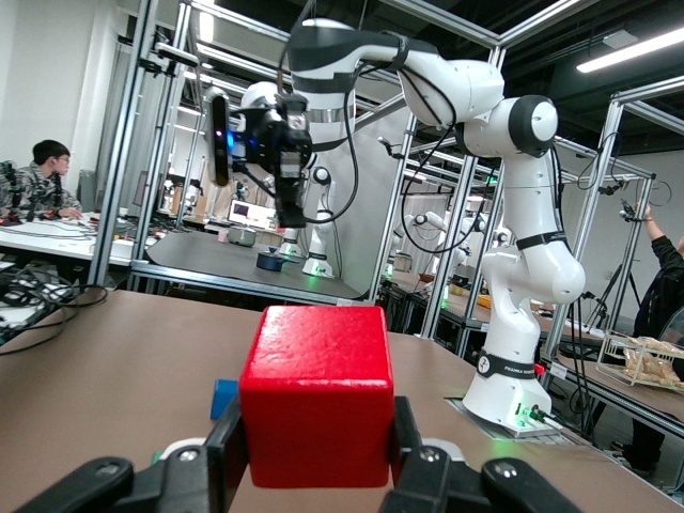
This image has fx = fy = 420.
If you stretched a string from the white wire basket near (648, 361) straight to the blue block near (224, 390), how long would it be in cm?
~186.5 centimeters
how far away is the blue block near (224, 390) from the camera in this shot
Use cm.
~68.0 centimeters
